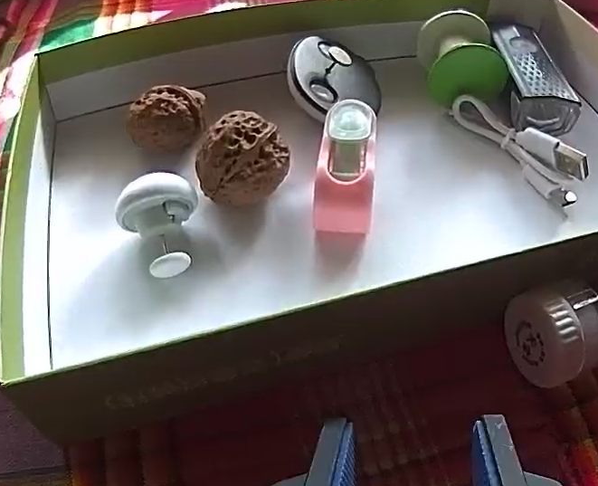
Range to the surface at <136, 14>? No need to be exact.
Estimated at 0.29 m.
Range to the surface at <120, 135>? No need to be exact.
Estimated at 0.21 m.
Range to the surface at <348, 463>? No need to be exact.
Estimated at 0.10 m.
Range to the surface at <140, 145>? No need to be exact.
Estimated at 0.20 m.
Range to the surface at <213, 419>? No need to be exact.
Estimated at 0.14 m.
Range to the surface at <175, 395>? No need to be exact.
Estimated at 0.13 m.
